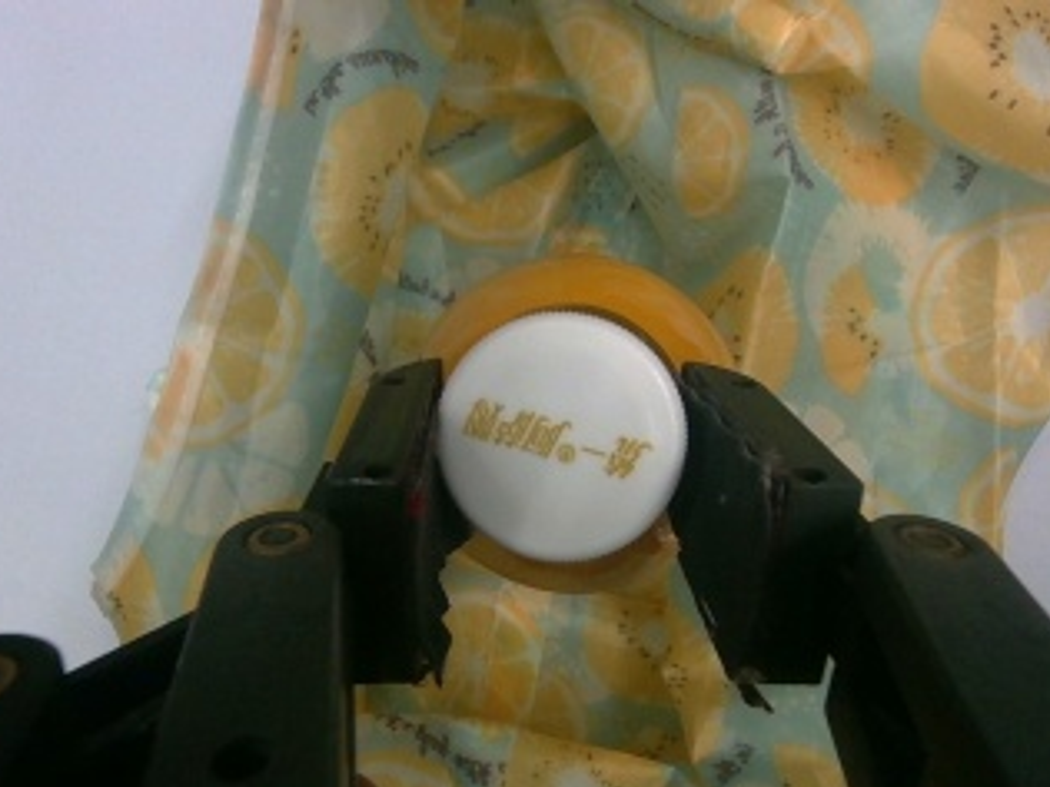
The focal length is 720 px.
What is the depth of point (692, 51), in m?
0.17
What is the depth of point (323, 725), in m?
0.05
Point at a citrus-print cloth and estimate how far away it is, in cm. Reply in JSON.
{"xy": [885, 171], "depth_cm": 17.6}
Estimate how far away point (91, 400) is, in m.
0.27
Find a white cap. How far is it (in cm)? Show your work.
Pixel: (559, 416)
Endpoints: (561, 313), (561, 559)
Size in pixels = 559 - 313 = 246 px
Real size: about 2.5 cm
Depth = focal length * real size / size in pixels = 720 * 2.5 / 246 = 7.3 cm
